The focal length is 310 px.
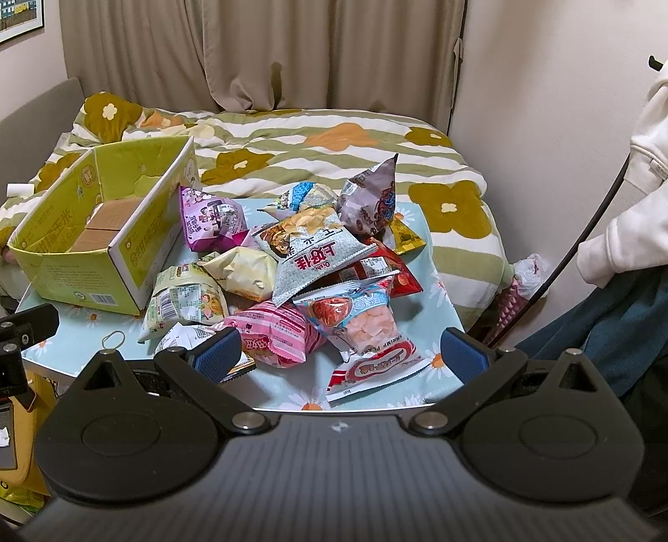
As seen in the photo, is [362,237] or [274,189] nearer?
[362,237]

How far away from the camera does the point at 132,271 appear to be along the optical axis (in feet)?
1.082

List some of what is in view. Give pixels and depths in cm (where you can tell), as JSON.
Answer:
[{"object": "grey chip bag", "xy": [317, 259], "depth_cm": 31.9}, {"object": "dark cable", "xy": [585, 237]}, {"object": "shrimp-cracker bag", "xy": [363, 329], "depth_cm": 28.6}, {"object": "yellow-green cardboard box", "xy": [84, 274], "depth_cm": 29.3}, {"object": "daisy cloth", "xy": [422, 375], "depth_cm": 31.6}]

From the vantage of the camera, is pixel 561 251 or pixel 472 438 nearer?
pixel 472 438

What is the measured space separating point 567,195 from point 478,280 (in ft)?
1.275

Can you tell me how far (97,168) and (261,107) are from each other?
108.2 cm

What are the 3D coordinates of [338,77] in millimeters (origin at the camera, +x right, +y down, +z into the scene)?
(3, -917, 1411)

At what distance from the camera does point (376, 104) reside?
1477 mm

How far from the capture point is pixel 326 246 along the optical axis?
32.0cm

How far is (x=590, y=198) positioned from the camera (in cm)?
61.1

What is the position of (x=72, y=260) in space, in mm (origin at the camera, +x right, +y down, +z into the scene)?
(-321, 5, 273)

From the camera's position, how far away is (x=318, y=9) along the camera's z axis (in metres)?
1.118

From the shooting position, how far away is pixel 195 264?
351 mm

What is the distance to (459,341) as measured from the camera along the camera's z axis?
11.1cm

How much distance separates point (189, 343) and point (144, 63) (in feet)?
5.580

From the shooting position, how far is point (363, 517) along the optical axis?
33 millimetres

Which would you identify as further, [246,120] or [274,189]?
[246,120]

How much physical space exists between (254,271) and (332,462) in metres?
0.320
